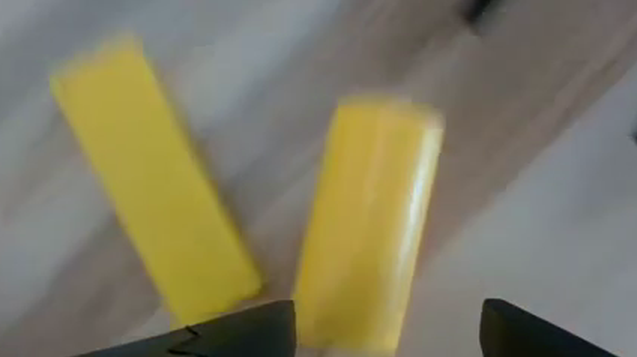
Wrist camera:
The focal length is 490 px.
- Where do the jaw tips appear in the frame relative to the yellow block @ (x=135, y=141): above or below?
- below
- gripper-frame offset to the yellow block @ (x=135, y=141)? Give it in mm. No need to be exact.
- 70 millimeters left; 34 millimeters up; 44 millimeters forward
